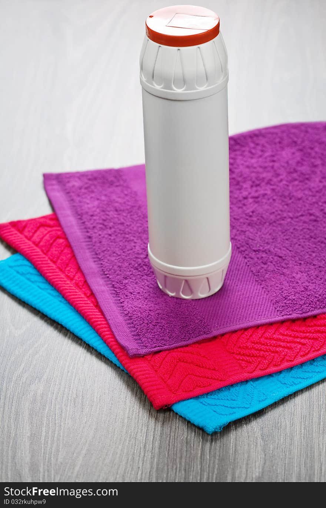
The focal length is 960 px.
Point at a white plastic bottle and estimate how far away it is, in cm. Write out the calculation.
Pixel: (187, 149)
Edges: (183, 5), (191, 298)
Apparent span = √((191 - 183)² + (298 - 5)²) = 293 px
Actual span ≈ 24.0 cm
Distance = focal length · actual span / apparent span = 960 · 24.0 / 293 = 78.6 cm
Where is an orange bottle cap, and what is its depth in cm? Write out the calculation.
Pixel: (182, 26)
Edges: (146, 27), (219, 24)
Apparent span = √((219 - 146)² + (27 - 24)²) = 73 px
Actual span ≈ 5.8 cm
Distance = focal length · actual span / apparent span = 960 · 5.8 / 73 = 76.3 cm
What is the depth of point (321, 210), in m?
0.99
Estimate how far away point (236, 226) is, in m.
0.97
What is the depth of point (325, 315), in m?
0.86
